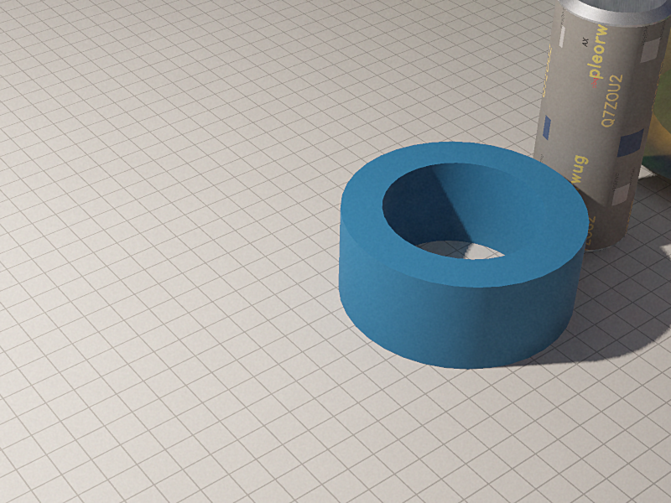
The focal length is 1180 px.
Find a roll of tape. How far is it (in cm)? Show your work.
Position in the image: (458, 292)
Edge pixels: (340, 247), (581, 263)
Apparent span = √((581 − 340)² + (263 − 247)²) = 242 px
Physical span ≈ 10.9 cm
Distance = focal length × physical span / apparent span = 1180 × 10.9 / 242 = 53.1 cm
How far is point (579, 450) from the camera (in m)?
0.492
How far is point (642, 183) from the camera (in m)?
0.648
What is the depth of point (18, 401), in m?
0.508
